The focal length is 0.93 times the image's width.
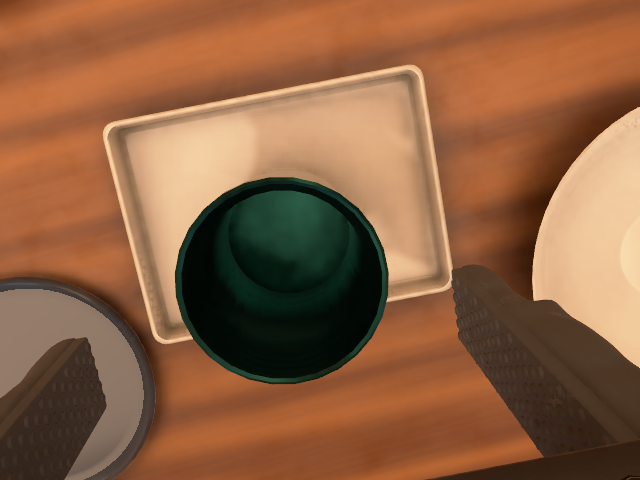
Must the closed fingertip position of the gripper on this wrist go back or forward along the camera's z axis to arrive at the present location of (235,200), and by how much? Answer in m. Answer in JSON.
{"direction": "forward", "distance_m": 0.104}

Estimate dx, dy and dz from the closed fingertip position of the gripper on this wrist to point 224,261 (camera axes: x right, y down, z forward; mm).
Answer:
(-47, -17, 195)

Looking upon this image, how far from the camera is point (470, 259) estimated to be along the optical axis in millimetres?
454

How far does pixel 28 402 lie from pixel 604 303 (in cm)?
42.0

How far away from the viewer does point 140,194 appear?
1.423 feet

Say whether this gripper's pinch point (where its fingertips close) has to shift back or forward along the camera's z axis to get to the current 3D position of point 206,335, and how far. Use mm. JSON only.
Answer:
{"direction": "forward", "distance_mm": 108}

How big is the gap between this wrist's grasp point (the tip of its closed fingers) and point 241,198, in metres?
0.12

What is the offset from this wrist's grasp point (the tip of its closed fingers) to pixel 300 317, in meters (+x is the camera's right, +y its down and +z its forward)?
(0.001, 0.017, 0.179)

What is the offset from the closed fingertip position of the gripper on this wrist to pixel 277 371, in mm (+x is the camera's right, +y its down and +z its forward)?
(-8, 35, 112)

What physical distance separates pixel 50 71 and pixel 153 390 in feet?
0.80

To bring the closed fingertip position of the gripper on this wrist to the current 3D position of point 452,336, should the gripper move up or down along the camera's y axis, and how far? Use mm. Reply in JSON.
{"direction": "down", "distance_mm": 45}

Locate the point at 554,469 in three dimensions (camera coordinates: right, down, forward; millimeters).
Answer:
(27, 27, 69)

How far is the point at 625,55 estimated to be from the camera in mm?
430

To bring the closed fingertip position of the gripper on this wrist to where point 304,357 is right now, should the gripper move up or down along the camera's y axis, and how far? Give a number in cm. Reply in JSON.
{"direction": "down", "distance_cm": 2.9}

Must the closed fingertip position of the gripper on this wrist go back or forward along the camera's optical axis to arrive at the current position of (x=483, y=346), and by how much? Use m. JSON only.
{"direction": "back", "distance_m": 0.027}

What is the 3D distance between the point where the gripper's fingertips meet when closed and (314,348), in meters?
0.12

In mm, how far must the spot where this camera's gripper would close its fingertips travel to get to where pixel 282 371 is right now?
118

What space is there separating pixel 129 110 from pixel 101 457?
0.27m

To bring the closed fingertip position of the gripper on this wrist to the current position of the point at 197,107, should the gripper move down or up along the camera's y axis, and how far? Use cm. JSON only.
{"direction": "up", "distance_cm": 11.9}

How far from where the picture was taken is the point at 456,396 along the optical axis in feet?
1.55
